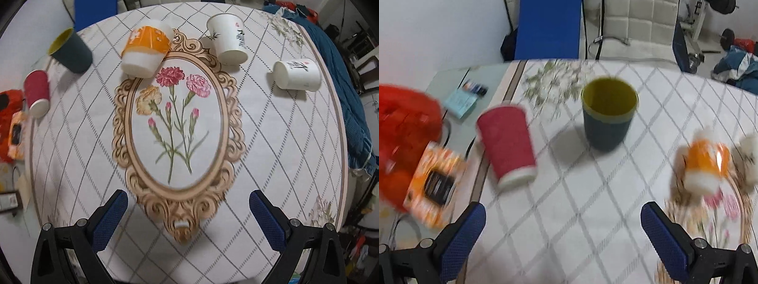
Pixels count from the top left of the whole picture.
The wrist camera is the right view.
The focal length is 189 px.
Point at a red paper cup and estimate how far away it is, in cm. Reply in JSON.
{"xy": [507, 142], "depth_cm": 25.2}
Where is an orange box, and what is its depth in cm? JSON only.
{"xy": [436, 181], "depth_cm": 25.5}
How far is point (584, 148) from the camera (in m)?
0.304
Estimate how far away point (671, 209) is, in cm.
24.2
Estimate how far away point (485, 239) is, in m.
0.259
